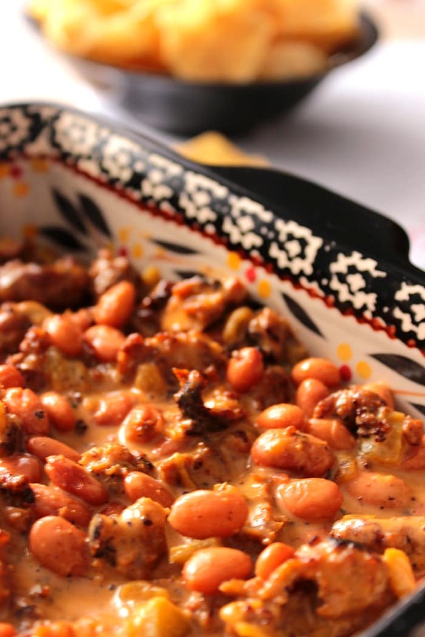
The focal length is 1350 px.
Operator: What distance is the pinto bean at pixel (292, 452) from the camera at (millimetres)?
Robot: approx. 230 mm
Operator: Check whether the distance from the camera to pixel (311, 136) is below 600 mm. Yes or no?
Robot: yes
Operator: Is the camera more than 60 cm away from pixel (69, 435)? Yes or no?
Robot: no
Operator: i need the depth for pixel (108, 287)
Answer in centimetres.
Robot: approx. 26.6 cm
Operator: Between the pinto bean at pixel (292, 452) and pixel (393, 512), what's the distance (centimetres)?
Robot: approx. 2.0 cm
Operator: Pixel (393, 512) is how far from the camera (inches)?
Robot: approx. 9.0 in
